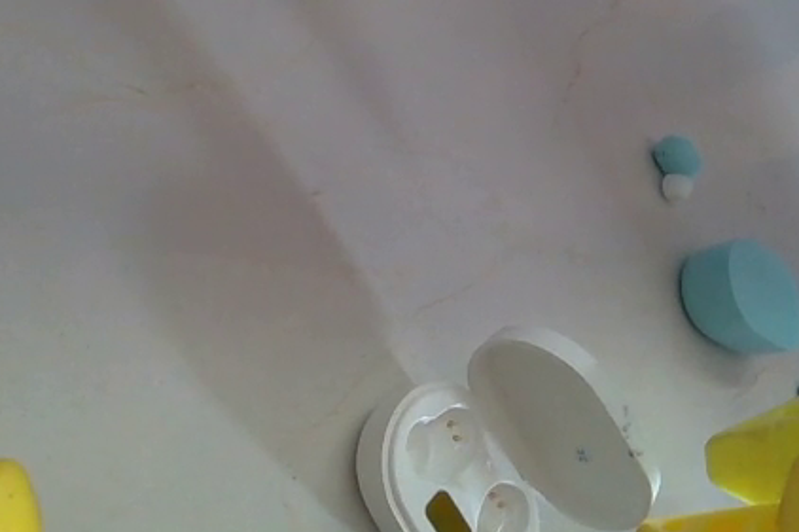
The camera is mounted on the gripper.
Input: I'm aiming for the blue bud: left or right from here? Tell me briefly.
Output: Easy: right.
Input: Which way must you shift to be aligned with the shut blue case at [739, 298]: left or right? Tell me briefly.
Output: Right, that's it.
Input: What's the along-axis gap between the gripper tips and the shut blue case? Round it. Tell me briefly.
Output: The shut blue case is 7 inches ahead.
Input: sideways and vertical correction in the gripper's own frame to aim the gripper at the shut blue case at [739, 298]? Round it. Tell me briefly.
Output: It's 5 inches to the right and 3 inches down.
